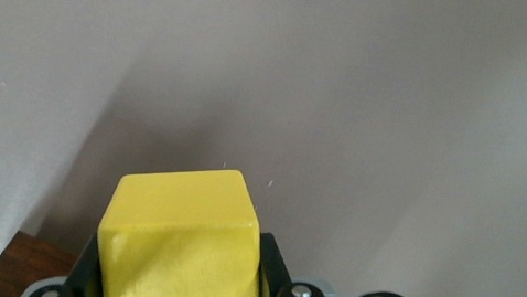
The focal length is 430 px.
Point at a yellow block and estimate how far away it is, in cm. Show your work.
Location: (179, 232)
Edge pixels: (101, 264), (258, 264)
Span in the image = 258 - 101 = 157 px
True span ≈ 4.8 cm
Distance from the camera = focal length · true span / span in the image = 430 · 4.8 / 157 = 13.1 cm
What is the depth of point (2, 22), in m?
0.402
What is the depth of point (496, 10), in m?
0.440
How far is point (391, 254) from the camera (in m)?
0.498
